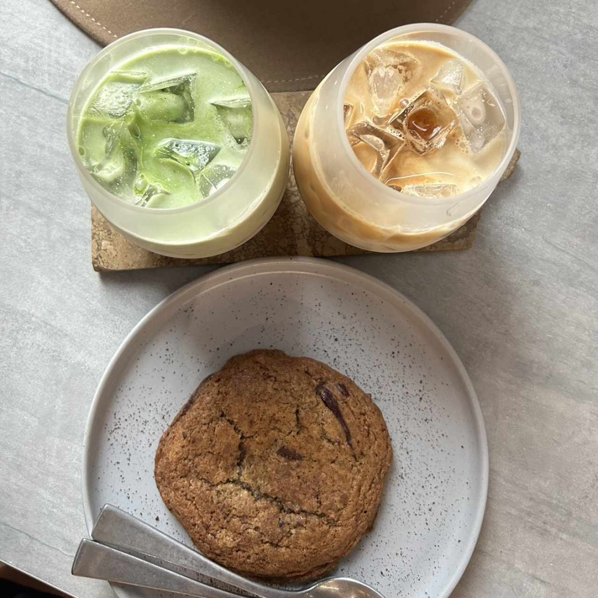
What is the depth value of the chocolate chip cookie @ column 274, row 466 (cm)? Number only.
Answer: 39.3
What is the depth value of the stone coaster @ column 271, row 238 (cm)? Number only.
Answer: 40.9
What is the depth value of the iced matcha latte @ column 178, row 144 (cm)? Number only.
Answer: 32.6
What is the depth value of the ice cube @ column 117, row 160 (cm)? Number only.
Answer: 32.7
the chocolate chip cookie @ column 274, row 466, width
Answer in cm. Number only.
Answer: 10.7
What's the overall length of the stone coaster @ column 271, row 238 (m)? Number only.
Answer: 0.204
